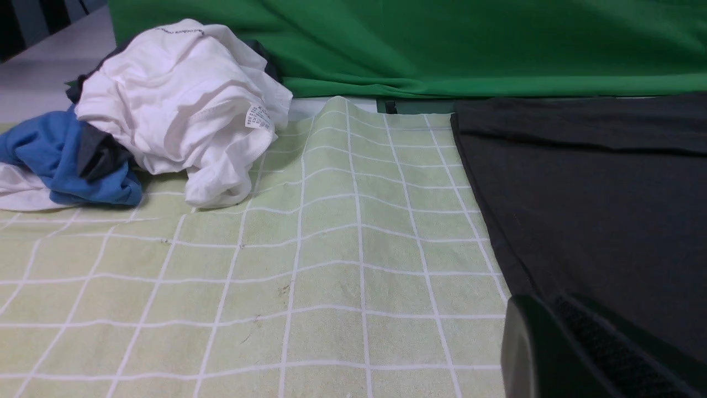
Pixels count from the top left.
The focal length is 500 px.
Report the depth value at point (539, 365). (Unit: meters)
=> Roughly 0.089 m.
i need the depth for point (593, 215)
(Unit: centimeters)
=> Roughly 41.4 cm.
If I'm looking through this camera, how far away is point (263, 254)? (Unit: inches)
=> Roughly 14.6 in.
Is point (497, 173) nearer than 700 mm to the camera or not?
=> Yes.
